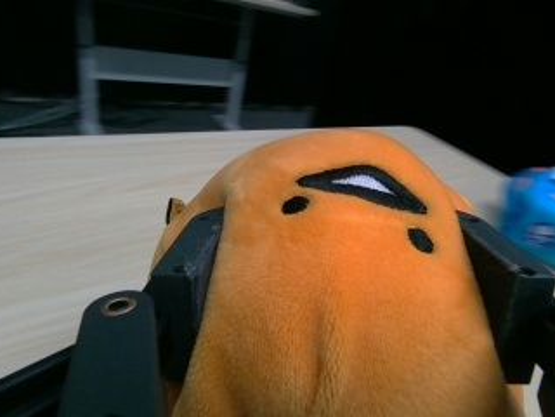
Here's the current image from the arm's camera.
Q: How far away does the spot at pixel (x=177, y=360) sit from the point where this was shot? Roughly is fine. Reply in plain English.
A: The spot at pixel (x=177, y=360) is at a depth of 76mm.
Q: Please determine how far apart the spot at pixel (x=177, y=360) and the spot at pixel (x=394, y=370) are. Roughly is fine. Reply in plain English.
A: The straight-line distance between the spot at pixel (x=177, y=360) and the spot at pixel (x=394, y=370) is 42mm.
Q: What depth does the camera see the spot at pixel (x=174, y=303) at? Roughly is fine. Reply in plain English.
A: The distance from the camera to the spot at pixel (x=174, y=303) is 74mm.
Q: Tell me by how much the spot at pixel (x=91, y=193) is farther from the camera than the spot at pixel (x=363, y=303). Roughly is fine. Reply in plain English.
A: The spot at pixel (x=91, y=193) is farther from the camera than the spot at pixel (x=363, y=303) by 262mm.
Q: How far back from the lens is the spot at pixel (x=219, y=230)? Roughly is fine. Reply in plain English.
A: The spot at pixel (x=219, y=230) is at a depth of 91mm.
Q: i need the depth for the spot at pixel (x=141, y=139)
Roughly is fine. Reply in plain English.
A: Seen from the camera, the spot at pixel (x=141, y=139) lies at a depth of 436mm.
